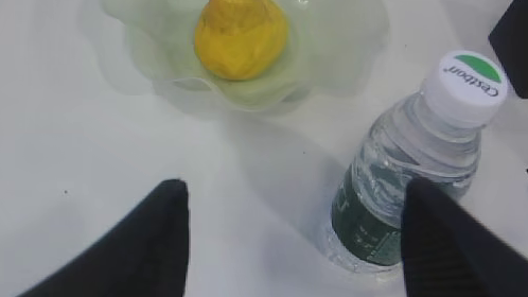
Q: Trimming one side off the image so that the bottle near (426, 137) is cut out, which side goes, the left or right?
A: Right
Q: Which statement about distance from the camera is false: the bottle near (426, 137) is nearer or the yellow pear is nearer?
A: The yellow pear is nearer
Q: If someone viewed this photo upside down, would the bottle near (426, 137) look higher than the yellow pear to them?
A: Yes
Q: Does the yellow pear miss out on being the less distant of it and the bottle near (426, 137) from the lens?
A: Yes
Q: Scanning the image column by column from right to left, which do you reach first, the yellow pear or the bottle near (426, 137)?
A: The bottle
